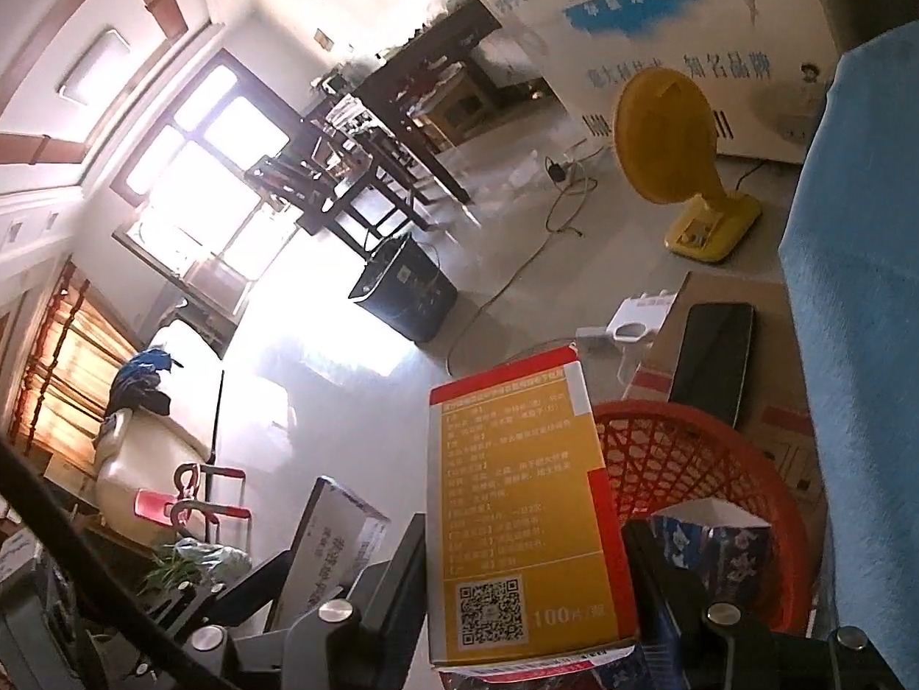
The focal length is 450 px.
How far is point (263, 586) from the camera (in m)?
0.180
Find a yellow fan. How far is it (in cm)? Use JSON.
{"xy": [665, 134], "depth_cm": 81.7}
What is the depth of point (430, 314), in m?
1.502
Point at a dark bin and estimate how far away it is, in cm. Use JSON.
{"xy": [399, 286], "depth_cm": 138.8}
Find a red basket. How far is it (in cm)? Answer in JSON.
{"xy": [694, 456], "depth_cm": 26.7}
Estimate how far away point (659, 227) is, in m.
1.158
